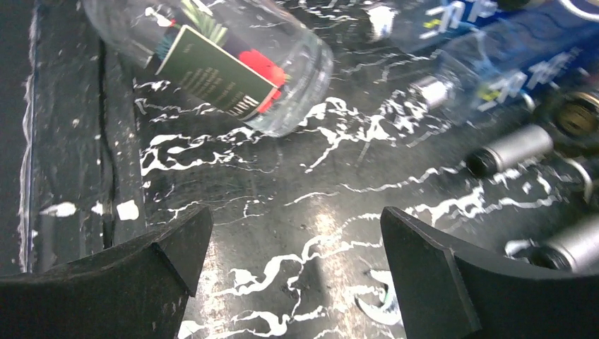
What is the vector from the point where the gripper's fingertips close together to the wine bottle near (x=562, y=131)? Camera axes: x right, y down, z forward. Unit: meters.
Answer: [0.235, -0.056, 0.120]
